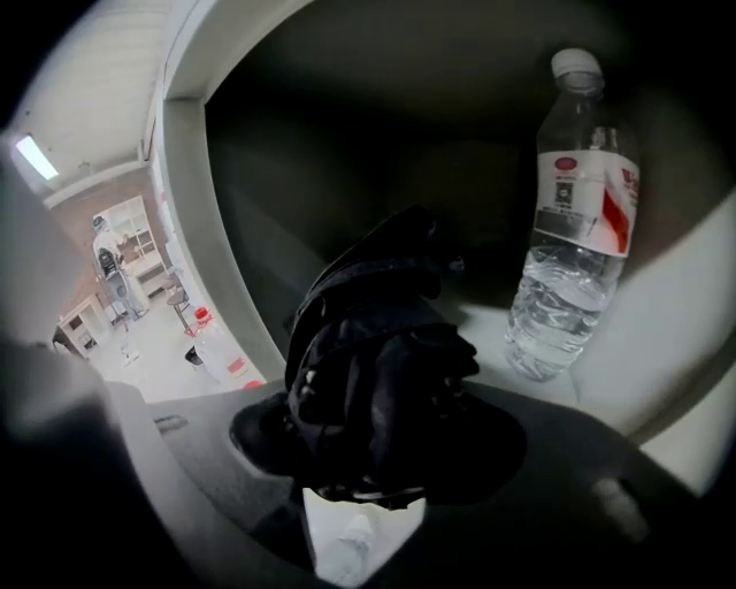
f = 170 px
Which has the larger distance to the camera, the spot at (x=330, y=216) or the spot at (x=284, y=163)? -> The spot at (x=330, y=216).
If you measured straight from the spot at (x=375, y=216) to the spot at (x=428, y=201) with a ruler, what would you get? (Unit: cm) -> The distance is about 13.2 centimeters.
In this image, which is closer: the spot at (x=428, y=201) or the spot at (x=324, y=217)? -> The spot at (x=324, y=217) sits closer.
